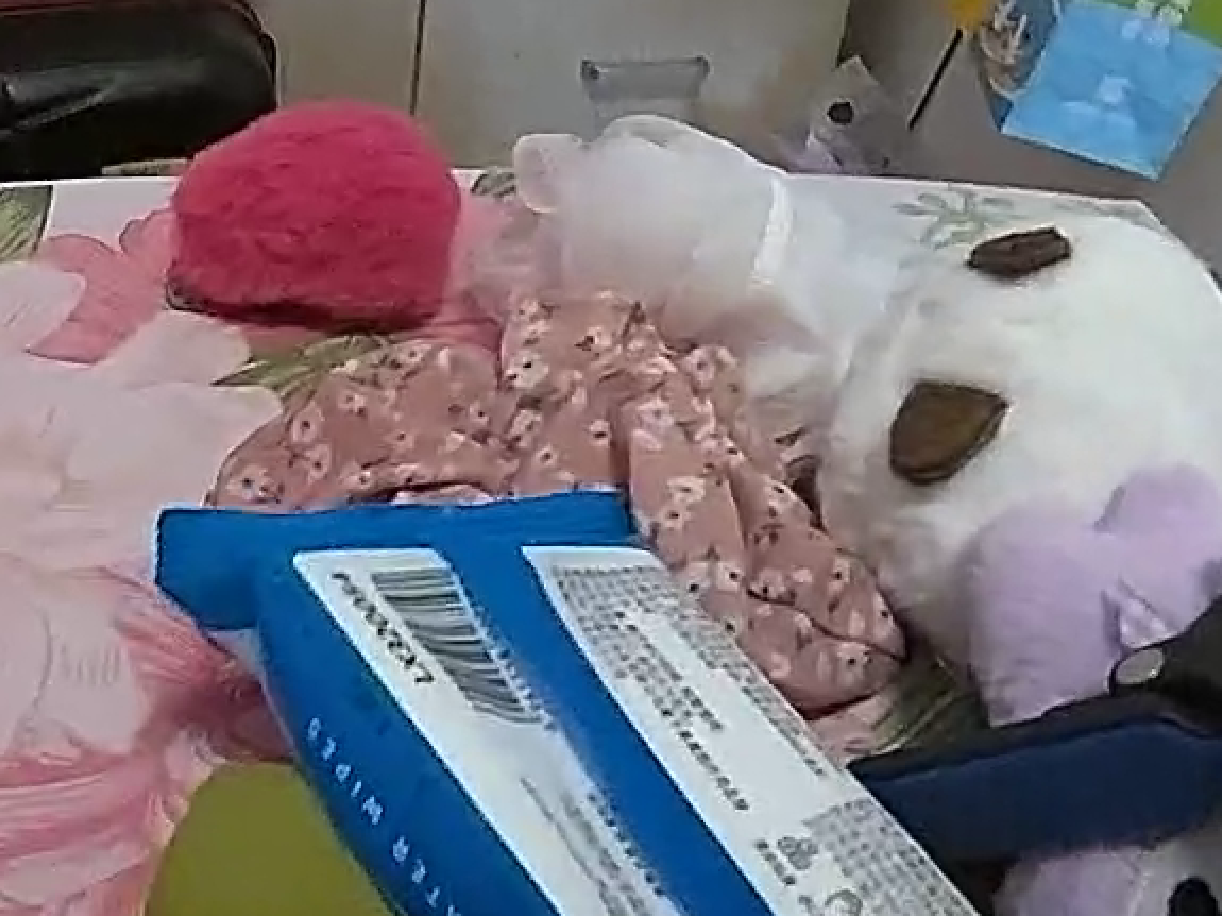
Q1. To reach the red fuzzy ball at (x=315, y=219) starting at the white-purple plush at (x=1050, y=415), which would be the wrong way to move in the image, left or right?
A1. Right.

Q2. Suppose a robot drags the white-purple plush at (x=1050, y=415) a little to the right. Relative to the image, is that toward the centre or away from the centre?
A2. Away from the centre.

